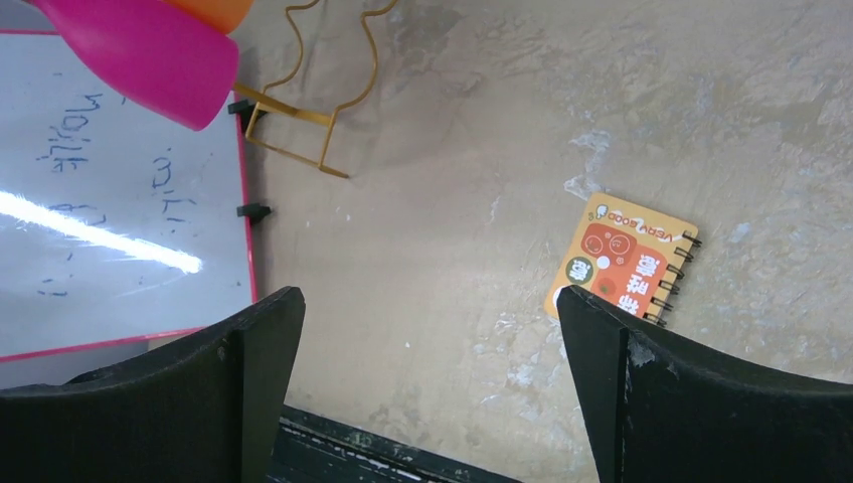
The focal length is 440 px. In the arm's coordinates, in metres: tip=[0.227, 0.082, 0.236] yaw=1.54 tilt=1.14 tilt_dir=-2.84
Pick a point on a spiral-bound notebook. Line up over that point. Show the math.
Spiral-bound notebook: pixel (626, 257)
Spot straight below the gripper: (607, 302)
Offset right in the image ≈ 0.018 m
Offset up in the image ≈ 0.033 m
Image right, in the arm's axes = (cos(yaw), sin(yaw)) = (cos(1.54), sin(1.54)) = (0.031, 1.000)
Image up, in the arm's axes = (-sin(yaw), cos(yaw)) = (-1.000, 0.031)
Move = offset right · image right + offset up · image up = 0.018 · (0.031, 1.000) + 0.033 · (-1.000, 0.031) = (-0.032, 0.019) m
Target = tip + move = (0.227, 0.082) + (-0.032, 0.019) = (0.195, 0.101) m
Distance to move = √((-0.032)² + 0.019²) = 0.037 m
Lined up already (within 0.02 m)? 0.037 ≥ 0.02, so no
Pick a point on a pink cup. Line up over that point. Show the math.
Pink cup: pixel (161, 57)
Spot straight below the gripper: (607, 302)
Offset right in the image ≈ -0.243 m
Offset up in the image ≈ 0.176 m
Image right, in the arm's axes = (cos(yaw), sin(yaw)) = (cos(1.54), sin(1.54)) = (0.031, 1.000)
Image up, in the arm's axes = (-sin(yaw), cos(yaw)) = (-1.000, 0.031)
Move = offset right · image right + offset up · image up = -0.243 · (0.031, 1.000) + 0.176 · (-1.000, 0.031) = (-0.184, -0.238) m
Target = tip + move = (0.227, 0.082) + (-0.184, -0.238) = (0.043, -0.156) m
Distance to move = √((-0.184)² + (-0.238)²) = 0.301 m
Lined up already (within 0.02 m)? 0.301 ≥ 0.02, so no
